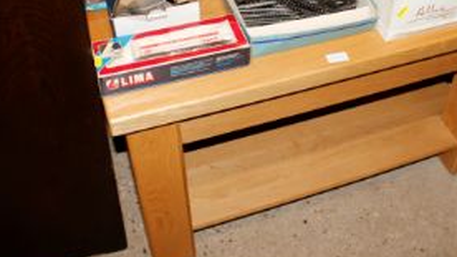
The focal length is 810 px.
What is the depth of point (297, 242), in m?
1.93
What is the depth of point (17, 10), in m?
1.40
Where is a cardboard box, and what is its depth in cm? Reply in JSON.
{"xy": [293, 27], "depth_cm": 154.8}
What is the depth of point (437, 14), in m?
1.61
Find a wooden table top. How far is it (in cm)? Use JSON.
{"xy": [295, 65], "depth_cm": 155.2}
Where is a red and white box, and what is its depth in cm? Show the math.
Pixel: (169, 55)
Endpoints: (96, 68), (247, 40)
Span in the image = sqrt((247 - 96)**2 + (68 - 40)**2) = 154 px
Actual span ~ 28.2 cm
Depth = focal length * actual span / span in the image = 810 * 28.2 / 154 = 148.3 cm
